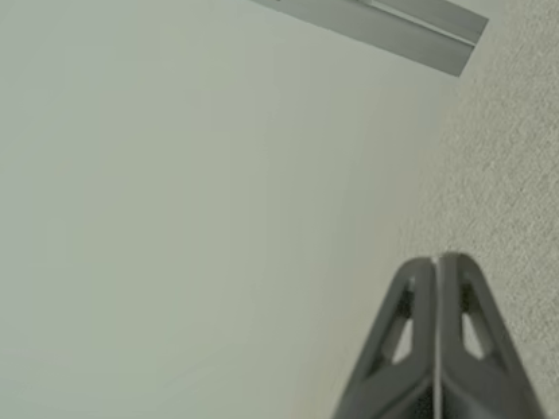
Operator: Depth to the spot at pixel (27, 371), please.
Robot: Its depth is about 1075 mm.
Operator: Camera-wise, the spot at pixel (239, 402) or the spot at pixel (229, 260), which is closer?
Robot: The spot at pixel (229, 260), by the look of it.
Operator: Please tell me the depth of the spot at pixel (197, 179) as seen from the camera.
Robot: 847 mm.
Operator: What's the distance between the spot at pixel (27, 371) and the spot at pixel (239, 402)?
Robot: Around 315 mm, point to point.
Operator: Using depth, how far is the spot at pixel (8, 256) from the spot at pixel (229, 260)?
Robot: About 279 mm, straight-line.
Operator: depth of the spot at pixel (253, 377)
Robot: It's about 1067 mm away.
